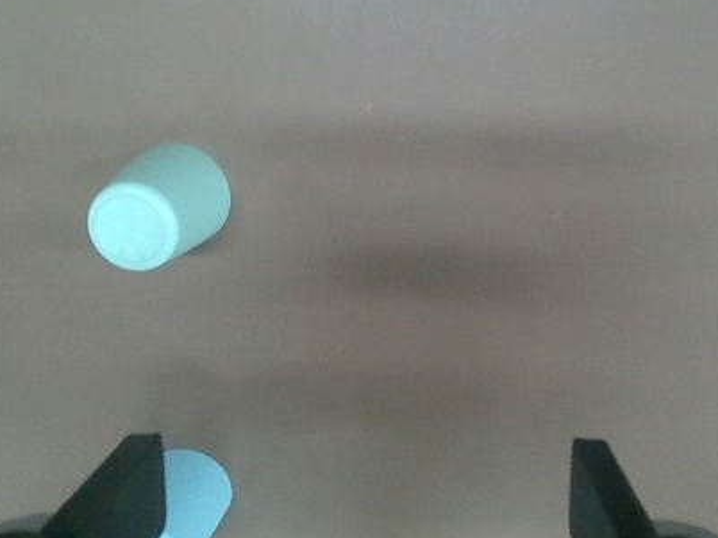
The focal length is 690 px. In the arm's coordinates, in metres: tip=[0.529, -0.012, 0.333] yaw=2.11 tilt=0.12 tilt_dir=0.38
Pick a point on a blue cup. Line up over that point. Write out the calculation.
Blue cup: at (168, 201)
Going straight down, the gripper lands at: (409, 174)
Error right in the picture ≈ -0.143 m
Error up in the picture ≈ 0.001 m
Picture right, in the arm's axes = (cos(yaw), sin(yaw)) = (cos(2.11), sin(2.11)) = (-0.513, 0.858)
Picture up, in the arm's axes = (-sin(yaw), cos(yaw)) = (-0.858, -0.513)
Move = error right × picture right + error up × picture up = -0.143 × (-0.513, 0.858) + 0.001 × (-0.858, -0.513) = (0.073, -0.123) m
Target = tip + move = (0.529, -0.012) + (0.073, -0.123) = (0.602, -0.135) m
Distance to move = √(0.073² + (-0.123)²) = 0.143 m
Lined up before the move (within 0.02 m)? 0.143 ≥ 0.02, so no
